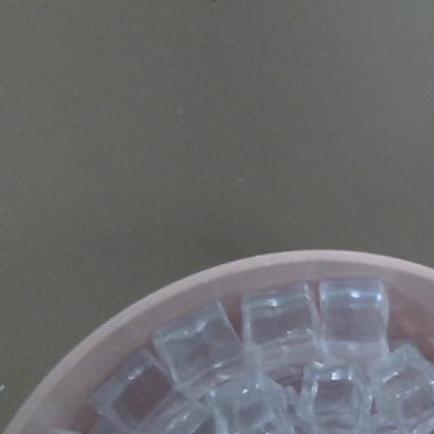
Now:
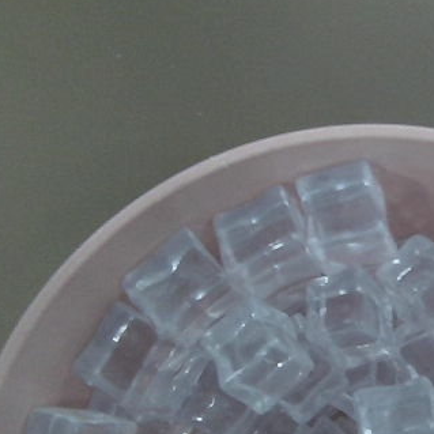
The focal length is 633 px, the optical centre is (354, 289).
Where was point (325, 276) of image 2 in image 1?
[324, 363]
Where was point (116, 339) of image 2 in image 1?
[131, 378]
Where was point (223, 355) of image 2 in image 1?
[222, 414]
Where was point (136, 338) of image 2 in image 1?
[149, 382]
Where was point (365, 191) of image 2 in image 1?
[375, 305]
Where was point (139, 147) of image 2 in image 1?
[178, 196]
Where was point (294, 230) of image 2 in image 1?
[309, 324]
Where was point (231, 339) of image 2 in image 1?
[233, 403]
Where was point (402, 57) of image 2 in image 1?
[425, 171]
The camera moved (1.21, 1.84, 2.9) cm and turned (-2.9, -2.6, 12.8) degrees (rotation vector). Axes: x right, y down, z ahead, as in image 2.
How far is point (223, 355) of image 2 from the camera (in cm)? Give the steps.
Same point in image 1: (222, 414)
Lens distortion: small
Corrected for the turn = (222, 414) rotated by (2.9, 2.6, -12.8) degrees = (279, 403)
Parallax in x = 279 - 223 = 56 px
Pixels from centre = 279 - 354 = -75 px
Depth = (focal length × move right - pixels from centre × move ahead) / parallax = (633 × 1.21 - (-75) × 2.9) / 56 = (765.93 - (-217.5)) / 56 = 983.43 / 56 = 17.6 cm
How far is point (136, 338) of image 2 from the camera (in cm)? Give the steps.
Same point in image 1: (149, 382)
Lens distortion: small
Corrected for the turn = (149, 382) rotated by (2.9, 2.6, -12.8) degrees = (203, 388)
Parallax in x = 203 - 136 = 67 px
Pixels from centre = 203 - 354 = -151 px
Depth = (focal length × move right - pixels from centre × move ahead) / parallax = (633 × 1.21 - (-151) × 2.9) / 67 = (765.93 - (-437.9)) / 67 = 1203.83 / 67 = 18.0 cm
